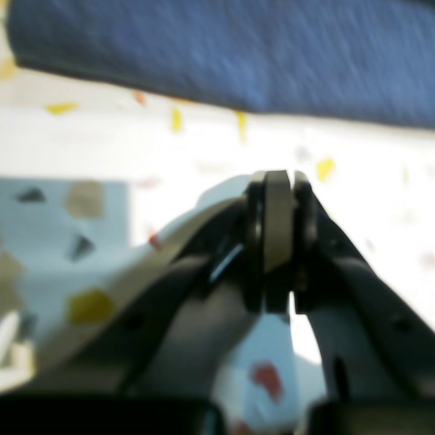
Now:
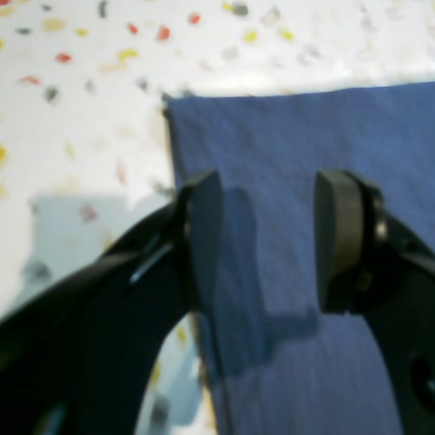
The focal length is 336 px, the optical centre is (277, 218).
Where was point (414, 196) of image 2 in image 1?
out of view
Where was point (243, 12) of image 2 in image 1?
out of view
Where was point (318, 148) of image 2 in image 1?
out of view
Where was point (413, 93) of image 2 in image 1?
out of view
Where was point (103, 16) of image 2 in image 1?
out of view
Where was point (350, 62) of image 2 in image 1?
out of view
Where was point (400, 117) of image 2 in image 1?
out of view
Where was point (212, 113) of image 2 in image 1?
out of view
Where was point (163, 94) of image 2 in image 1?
out of view
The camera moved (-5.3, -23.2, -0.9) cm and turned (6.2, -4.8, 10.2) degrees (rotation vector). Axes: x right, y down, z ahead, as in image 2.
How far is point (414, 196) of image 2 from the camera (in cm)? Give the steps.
In image 1: out of view, so can't triangulate
Depth by eye ≈ 21.1 cm
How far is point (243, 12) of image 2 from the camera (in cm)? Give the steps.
In image 1: out of view, so can't triangulate
Depth by eye ≈ 24.1 cm
